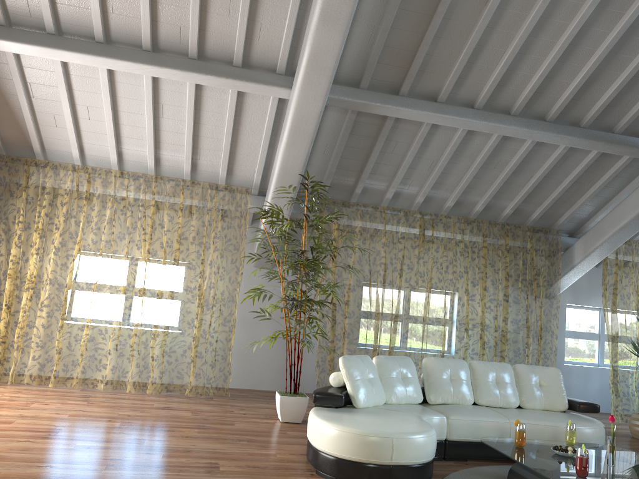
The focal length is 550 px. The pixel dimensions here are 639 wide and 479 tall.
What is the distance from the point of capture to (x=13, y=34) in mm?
4985

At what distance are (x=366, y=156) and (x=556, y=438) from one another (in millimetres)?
3608

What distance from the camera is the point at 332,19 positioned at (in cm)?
441

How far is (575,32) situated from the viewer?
5.12 meters

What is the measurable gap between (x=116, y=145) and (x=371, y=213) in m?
7.34

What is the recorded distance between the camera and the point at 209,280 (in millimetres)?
12433

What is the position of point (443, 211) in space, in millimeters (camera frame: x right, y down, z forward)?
(1671, -383, 7466)

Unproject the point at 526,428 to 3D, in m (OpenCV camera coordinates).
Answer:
(1.78, 1.62, 4.74)

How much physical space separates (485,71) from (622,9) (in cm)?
127

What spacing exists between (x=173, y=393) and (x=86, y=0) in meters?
4.29

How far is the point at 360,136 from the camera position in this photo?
6.35m

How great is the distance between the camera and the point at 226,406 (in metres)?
6.05

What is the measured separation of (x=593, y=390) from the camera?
8.53 meters

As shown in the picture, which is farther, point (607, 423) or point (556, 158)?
point (607, 423)

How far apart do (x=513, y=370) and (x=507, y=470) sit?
48.5 inches

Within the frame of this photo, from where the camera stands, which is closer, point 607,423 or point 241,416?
point 241,416

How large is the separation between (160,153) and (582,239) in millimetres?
5672

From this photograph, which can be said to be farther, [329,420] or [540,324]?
[540,324]

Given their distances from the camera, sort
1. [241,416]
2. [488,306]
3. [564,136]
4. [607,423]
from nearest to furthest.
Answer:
[241,416] < [564,136] < [607,423] < [488,306]

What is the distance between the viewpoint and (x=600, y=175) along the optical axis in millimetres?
6949

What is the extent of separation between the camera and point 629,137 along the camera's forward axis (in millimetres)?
6243

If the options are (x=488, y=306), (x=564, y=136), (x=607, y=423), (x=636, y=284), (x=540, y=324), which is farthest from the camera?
(x=540, y=324)

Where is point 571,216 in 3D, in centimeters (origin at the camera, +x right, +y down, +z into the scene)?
(345, -32, 757)
